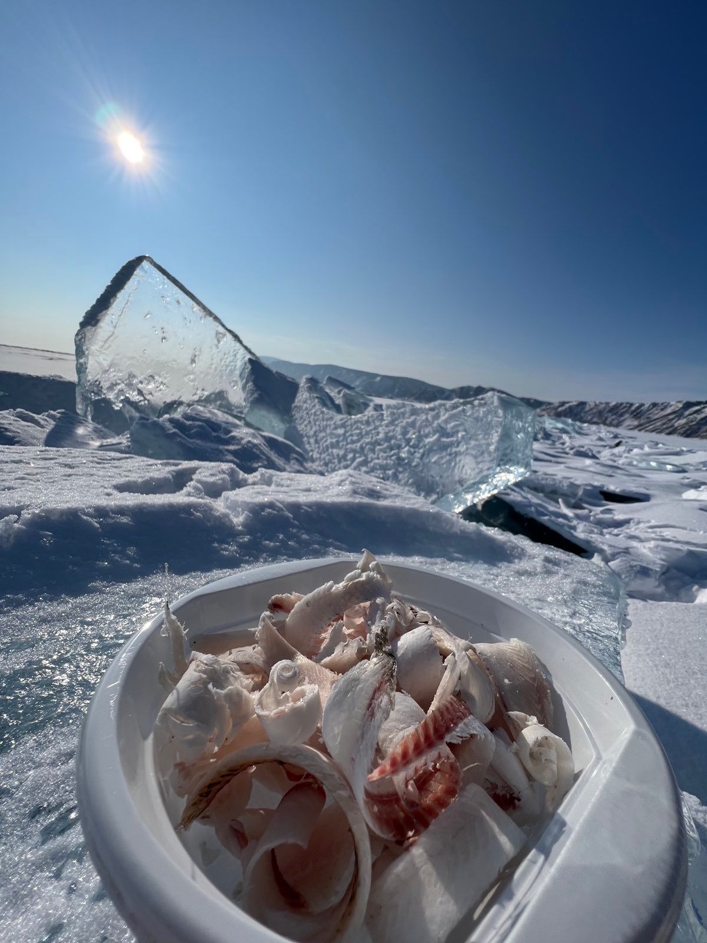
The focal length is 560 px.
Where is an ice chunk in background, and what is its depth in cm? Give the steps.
Location: (420, 441)
Edge pixels: (296, 428), (532, 455)
Size in the image = √((532 − 296)² + (455 − 428)²) = 238 px
Physical size ≈ 60.0 cm
Distance from the camera = focal length × physical size ÷ size in the image = 560 × 60.0 ÷ 238 = 141.2 cm
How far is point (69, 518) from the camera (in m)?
0.750
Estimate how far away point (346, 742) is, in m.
0.404
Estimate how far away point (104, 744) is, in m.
0.398
